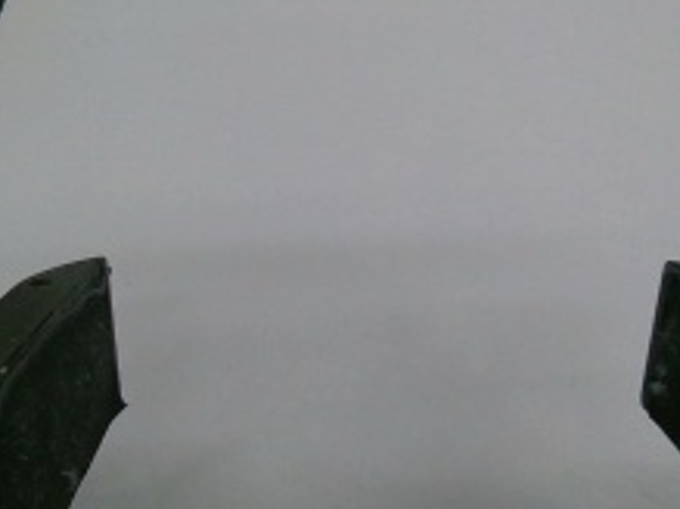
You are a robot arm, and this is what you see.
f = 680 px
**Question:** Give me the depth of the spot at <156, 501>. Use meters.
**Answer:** Around 0.156 m

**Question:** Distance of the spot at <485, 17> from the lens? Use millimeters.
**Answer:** Around 271 mm

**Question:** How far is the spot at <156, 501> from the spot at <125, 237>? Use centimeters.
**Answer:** Around 8.0 cm

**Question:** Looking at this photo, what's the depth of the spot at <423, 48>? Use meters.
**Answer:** Around 0.258 m

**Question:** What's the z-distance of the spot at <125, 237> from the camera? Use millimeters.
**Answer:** Around 199 mm

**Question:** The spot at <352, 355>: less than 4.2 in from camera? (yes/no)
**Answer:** No

